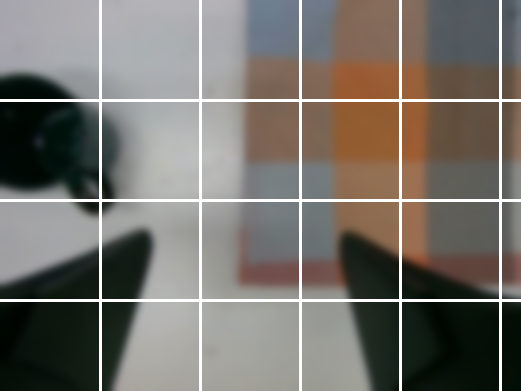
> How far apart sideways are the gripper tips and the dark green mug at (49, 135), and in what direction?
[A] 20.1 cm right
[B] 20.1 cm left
[B] 20.1 cm left
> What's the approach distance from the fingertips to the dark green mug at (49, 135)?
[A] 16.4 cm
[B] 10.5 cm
[A] 16.4 cm
